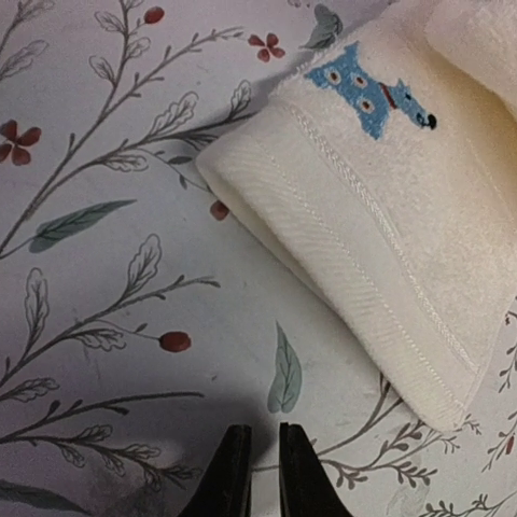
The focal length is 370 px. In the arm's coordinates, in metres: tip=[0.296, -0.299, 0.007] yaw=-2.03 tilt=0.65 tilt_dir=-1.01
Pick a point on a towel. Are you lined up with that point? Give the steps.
Towel: at (387, 175)
Going straight down, the gripper lands at: (260, 433)
Error right in the image ≈ 0.036 m
Error up in the image ≈ 0.077 m
Image right, in the arm's axes = (cos(yaw), sin(yaw)) = (cos(-2.03), sin(-2.03)) = (-0.443, -0.896)
Image up, in the arm's axes = (-sin(yaw), cos(yaw)) = (0.896, -0.443)
Move = error right · image right + error up · image up = 0.036 · (-0.443, -0.896) + 0.077 · (0.896, -0.443) = (0.053, -0.066) m
Target = tip + move = (0.296, -0.299) + (0.053, -0.066) = (0.349, -0.365) m
Length of the move = √(0.053² + (-0.066)²) = 0.085 m
Lined up (within 0.02 m)? 0.085 ≥ 0.02, so no
